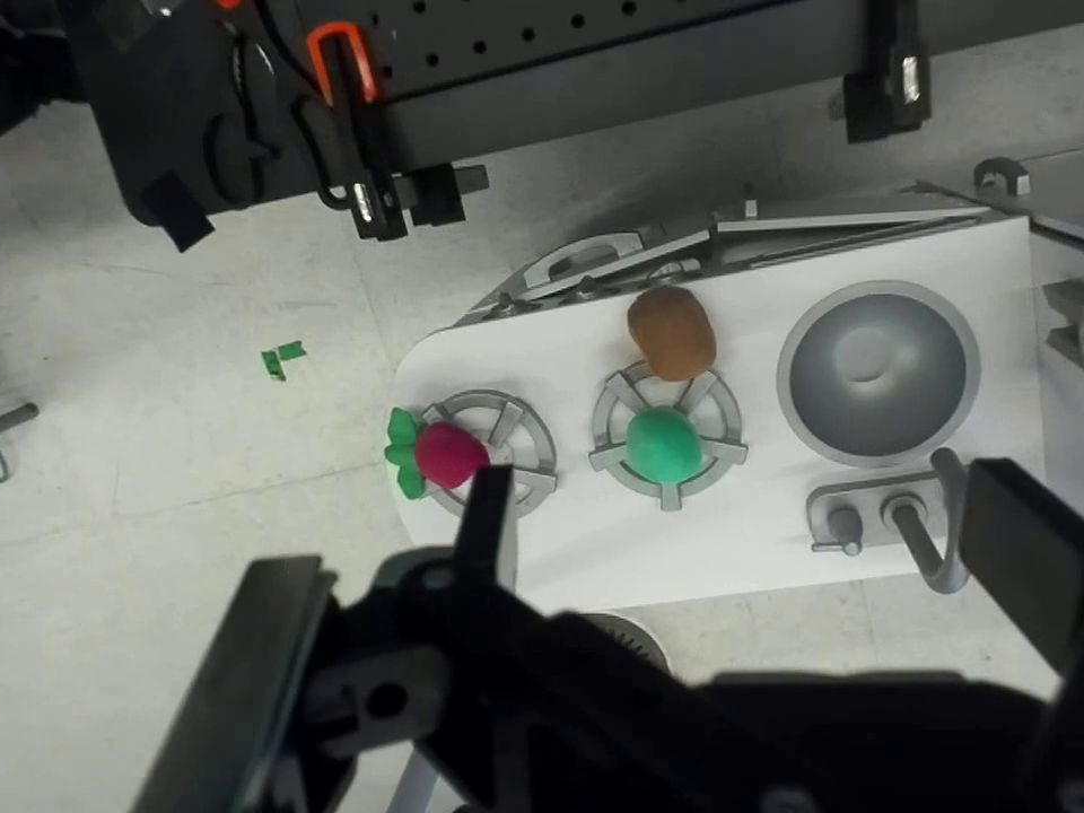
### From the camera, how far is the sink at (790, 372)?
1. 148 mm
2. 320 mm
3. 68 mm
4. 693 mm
4

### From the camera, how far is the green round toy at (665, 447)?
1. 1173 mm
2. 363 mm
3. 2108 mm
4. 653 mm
4

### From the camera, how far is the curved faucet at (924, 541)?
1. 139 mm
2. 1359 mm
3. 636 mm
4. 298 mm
3

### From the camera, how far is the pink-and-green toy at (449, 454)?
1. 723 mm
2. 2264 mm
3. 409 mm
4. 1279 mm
1

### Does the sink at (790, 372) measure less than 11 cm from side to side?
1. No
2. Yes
1

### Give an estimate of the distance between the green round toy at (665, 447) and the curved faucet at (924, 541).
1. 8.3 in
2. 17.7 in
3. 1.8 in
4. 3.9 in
1

